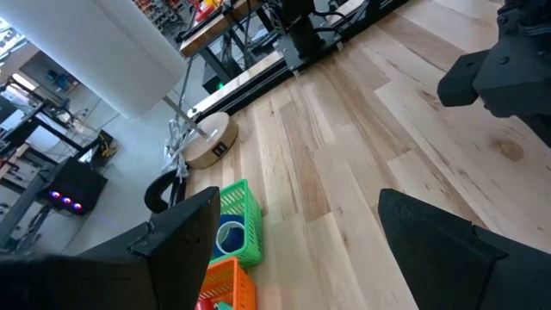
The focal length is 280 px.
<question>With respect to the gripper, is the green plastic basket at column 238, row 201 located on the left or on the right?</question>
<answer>left</answer>
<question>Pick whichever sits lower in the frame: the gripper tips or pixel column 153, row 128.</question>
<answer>the gripper tips</answer>
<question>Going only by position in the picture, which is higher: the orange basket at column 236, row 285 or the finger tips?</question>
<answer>the finger tips</answer>
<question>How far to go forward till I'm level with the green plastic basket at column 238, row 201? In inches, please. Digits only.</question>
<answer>10.9</answer>
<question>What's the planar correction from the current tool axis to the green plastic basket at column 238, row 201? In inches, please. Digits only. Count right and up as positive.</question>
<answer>[-2.8, -5.9]</answer>
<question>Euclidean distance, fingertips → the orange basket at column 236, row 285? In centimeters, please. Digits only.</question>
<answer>23.1</answer>
